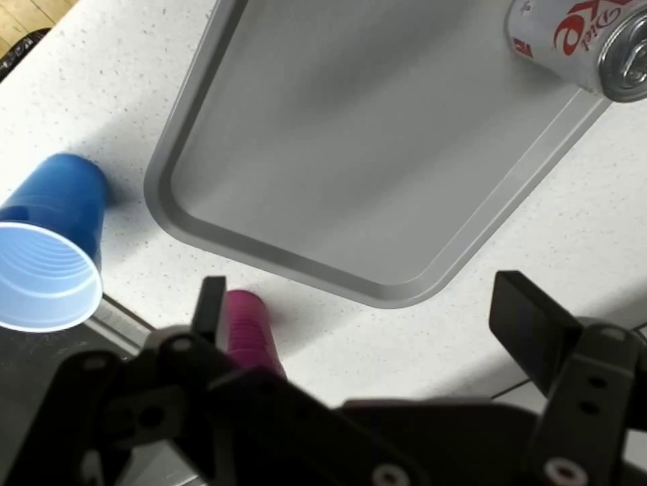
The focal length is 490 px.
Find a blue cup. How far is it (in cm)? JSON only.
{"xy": [24, 260], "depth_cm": 36.7}
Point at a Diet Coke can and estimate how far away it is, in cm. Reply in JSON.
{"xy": [611, 42], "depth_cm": 26.6}
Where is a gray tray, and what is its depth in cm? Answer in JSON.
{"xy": [366, 133], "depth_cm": 39.9}
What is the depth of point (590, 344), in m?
0.11
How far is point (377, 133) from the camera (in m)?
0.40
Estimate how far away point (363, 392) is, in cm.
60.6
